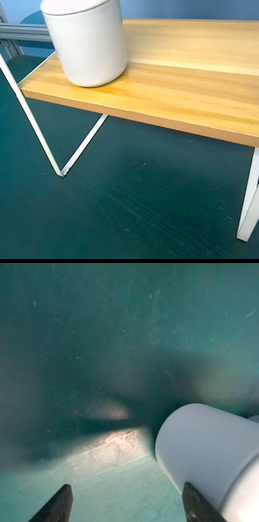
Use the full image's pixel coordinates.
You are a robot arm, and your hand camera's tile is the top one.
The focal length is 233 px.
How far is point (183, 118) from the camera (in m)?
0.22
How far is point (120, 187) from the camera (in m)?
0.38
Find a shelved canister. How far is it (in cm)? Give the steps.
Position in the image: (85, 35)
Edge pixels: (48, 33), (122, 20)
Apparent span = √((122 - 48)² + (33 - 20)²) = 75 px
Real span ≈ 7.5 cm
Distance from the camera = focal length × real span / apparent span = 233 × 7.5 / 75 = 23.3 cm
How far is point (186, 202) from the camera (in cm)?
34.3
